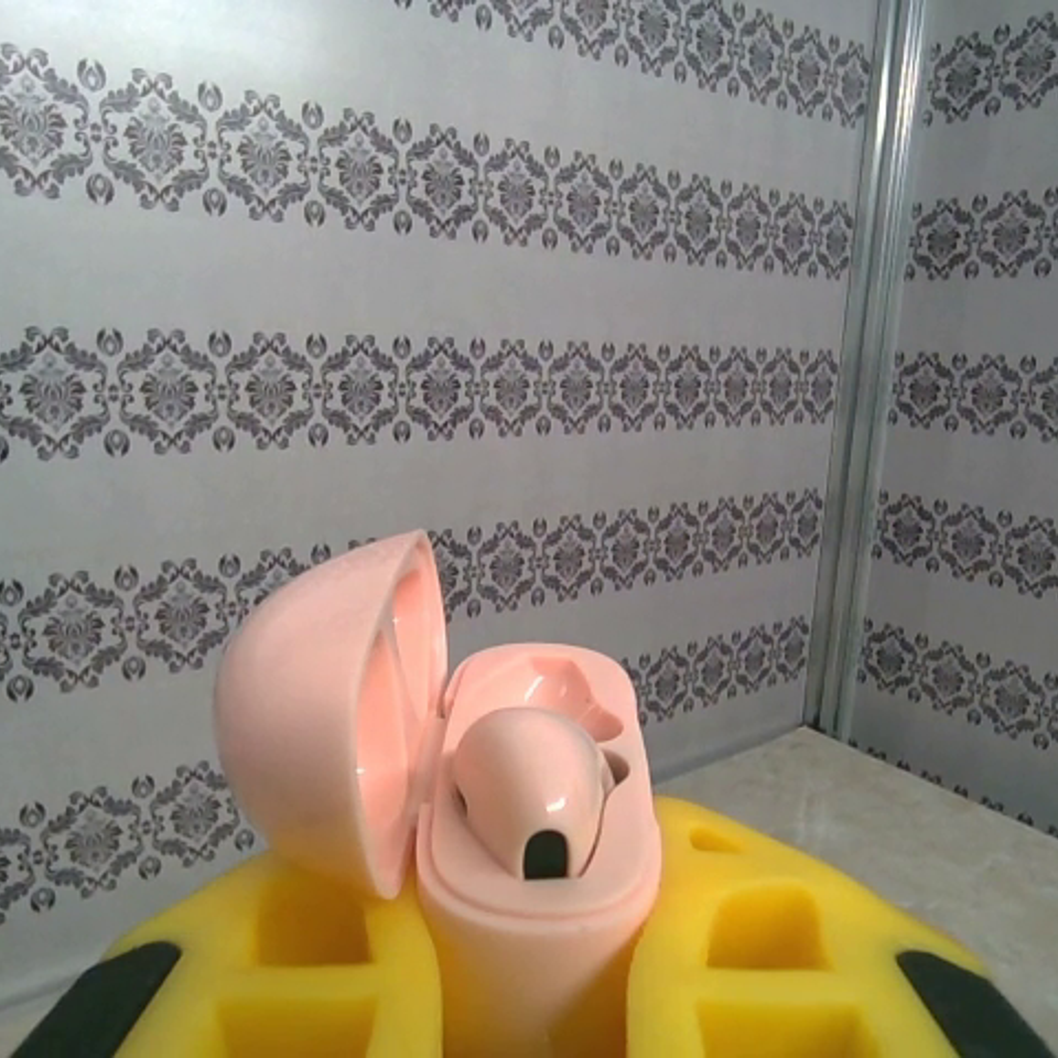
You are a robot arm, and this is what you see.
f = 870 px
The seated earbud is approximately 1.2cm in width.
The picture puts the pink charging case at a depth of 6.2cm.
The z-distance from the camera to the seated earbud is 6.7cm.
